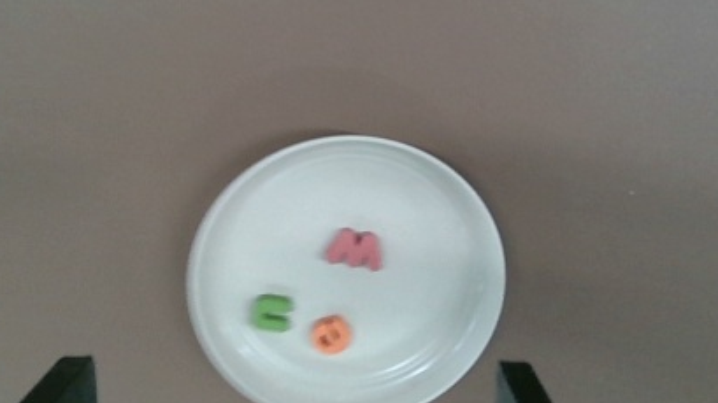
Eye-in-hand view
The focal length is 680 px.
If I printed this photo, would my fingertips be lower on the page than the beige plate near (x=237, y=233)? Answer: Yes.
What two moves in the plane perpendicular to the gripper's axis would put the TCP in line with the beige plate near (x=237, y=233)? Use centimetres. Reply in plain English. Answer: The sideways and vertical offset from the gripper's axis to the beige plate near (x=237, y=233) is 5.6 centimetres to the left and 3.7 centimetres down.
